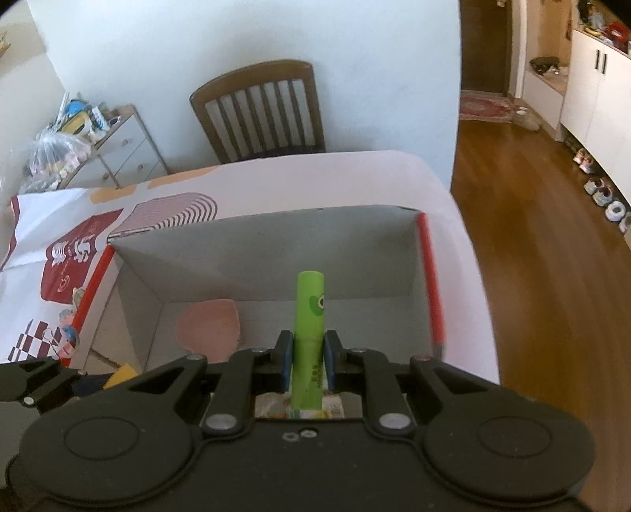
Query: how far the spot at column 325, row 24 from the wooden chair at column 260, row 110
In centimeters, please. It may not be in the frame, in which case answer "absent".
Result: 41.2
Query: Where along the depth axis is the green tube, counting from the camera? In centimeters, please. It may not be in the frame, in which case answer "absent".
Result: 12.8
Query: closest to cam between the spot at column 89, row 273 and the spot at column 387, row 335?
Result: spot at column 387, row 335
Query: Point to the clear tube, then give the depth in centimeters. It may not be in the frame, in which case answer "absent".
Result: absent
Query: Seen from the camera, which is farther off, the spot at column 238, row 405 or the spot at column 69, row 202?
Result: spot at column 69, row 202
